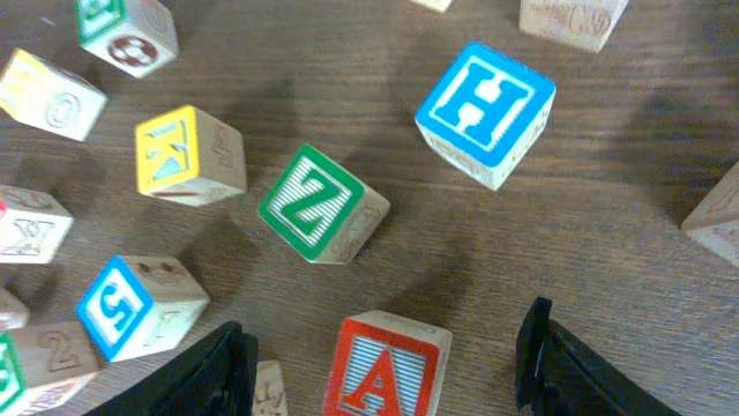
**For a student exercise: find the displacement, in the gripper frame, from the fingertips to the cube at pixel column 191, row 163. Answer in inches.**
2.7 inches to the left, 1.0 inches up, 2.6 inches forward.

**Distance from the end of the fingers to the yellow block at pixel column 168, row 161, please. Answer in inches.**
About 4.3 inches.

